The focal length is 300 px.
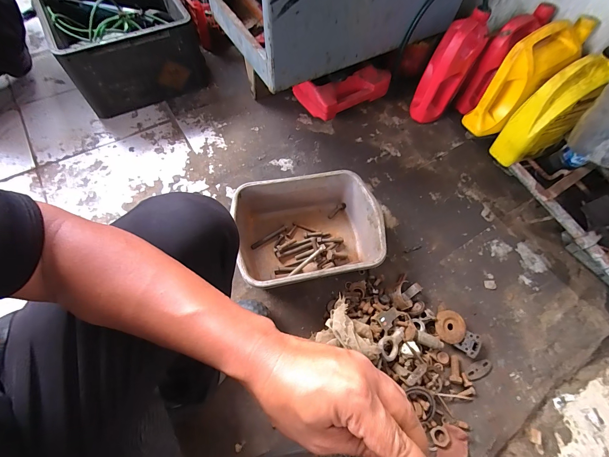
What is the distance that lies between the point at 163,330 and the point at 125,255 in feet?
0.233

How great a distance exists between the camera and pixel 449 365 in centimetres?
64.9

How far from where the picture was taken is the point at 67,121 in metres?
0.833

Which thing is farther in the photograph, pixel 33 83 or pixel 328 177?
pixel 33 83

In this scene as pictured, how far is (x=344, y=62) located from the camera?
0.767 metres

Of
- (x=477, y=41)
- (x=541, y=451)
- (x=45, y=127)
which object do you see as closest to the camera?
(x=541, y=451)

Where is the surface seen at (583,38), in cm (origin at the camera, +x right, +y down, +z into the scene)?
(65.5, -44.5, 69.3)

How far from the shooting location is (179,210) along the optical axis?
322 millimetres

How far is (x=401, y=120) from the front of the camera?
3.094ft

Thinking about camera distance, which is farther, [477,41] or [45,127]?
[45,127]

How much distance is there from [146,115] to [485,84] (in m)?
0.989

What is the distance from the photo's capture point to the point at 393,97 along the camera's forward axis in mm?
1014

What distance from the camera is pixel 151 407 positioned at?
45.2 centimetres

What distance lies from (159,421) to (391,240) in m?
0.622

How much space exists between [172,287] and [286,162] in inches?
27.03

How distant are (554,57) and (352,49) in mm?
481

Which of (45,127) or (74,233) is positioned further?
(45,127)

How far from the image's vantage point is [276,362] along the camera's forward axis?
215 mm

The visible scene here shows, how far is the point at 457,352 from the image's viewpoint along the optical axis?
66.4 centimetres

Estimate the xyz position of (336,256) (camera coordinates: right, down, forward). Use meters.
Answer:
(0.081, 0.070, 0.744)

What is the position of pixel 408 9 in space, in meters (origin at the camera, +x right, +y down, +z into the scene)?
(0.253, -0.531, 0.719)

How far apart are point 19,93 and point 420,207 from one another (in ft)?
3.949

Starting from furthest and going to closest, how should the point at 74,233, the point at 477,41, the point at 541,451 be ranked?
the point at 477,41 > the point at 541,451 > the point at 74,233
